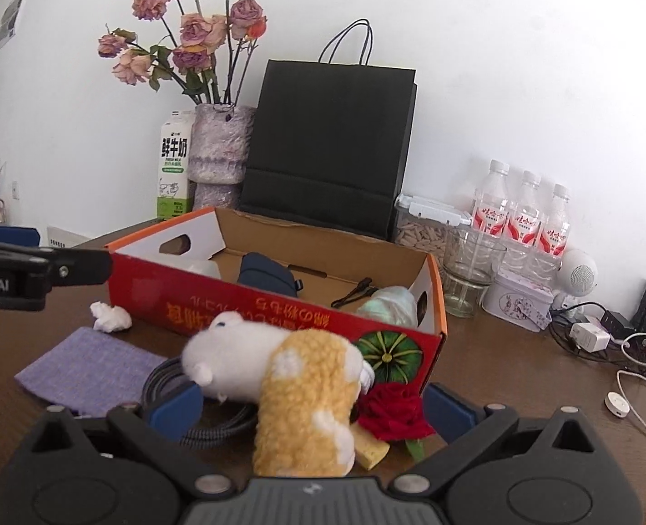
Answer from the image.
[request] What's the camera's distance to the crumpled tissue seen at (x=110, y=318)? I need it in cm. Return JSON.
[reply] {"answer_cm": 26.8}
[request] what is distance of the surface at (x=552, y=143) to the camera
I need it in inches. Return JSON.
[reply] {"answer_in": 18.7}
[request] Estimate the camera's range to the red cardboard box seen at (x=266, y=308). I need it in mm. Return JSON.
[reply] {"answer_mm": 260}
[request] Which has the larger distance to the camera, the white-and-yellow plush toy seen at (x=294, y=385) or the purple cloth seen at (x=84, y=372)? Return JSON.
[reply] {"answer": "purple cloth"}
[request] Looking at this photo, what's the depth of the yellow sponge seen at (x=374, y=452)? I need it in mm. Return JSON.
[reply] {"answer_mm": 194}
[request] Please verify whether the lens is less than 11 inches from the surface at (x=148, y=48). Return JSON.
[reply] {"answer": false}
